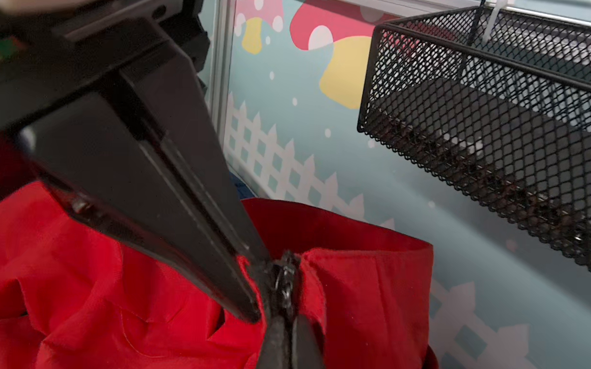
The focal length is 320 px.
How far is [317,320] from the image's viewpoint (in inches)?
4.00

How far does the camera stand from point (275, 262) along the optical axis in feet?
0.35

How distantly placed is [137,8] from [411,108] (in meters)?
0.19

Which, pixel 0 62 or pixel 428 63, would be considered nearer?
pixel 0 62

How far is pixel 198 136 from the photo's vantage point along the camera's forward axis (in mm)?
95

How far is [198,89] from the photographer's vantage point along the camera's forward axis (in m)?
0.10

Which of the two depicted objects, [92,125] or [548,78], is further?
[548,78]

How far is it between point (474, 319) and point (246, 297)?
1.357 ft

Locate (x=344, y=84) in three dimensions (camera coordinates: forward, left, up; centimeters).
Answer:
(50.2, -7.6, 14.9)

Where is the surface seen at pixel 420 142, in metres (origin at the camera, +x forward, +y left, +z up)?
(0.233, -0.090, 0.029)

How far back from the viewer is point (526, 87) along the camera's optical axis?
0.560 ft

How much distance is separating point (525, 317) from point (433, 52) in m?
0.33

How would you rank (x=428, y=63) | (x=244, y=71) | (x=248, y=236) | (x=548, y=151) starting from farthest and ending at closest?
(x=244, y=71), (x=428, y=63), (x=548, y=151), (x=248, y=236)

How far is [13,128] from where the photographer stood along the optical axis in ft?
0.23

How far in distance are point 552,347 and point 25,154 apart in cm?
47.5

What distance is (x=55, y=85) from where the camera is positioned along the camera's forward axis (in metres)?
0.07

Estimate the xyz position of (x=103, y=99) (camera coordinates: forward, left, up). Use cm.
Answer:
(8.0, 4.8, 2.0)

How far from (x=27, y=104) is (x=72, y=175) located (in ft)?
0.06

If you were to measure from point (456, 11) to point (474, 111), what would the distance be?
13.3 centimetres

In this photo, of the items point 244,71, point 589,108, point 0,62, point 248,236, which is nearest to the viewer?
point 0,62

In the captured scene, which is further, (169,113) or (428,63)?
(428,63)

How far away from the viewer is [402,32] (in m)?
0.21

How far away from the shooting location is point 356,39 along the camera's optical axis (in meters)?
0.47
